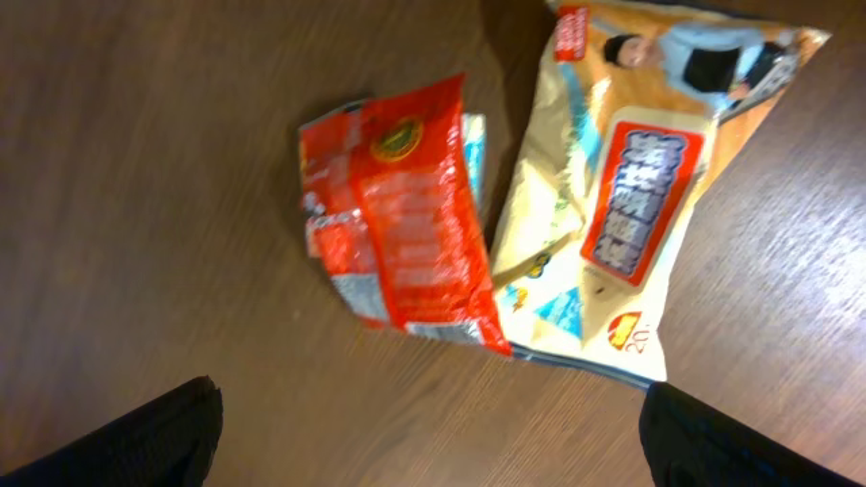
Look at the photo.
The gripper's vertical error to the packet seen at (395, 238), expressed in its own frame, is 1.1in down.
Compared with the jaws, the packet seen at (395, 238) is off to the left.
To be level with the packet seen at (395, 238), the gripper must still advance 5.8in.
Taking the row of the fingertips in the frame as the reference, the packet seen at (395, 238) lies above it.
